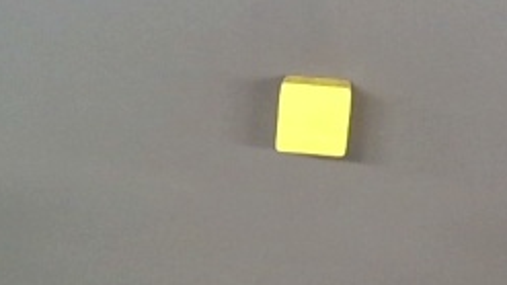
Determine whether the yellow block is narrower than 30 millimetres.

No.

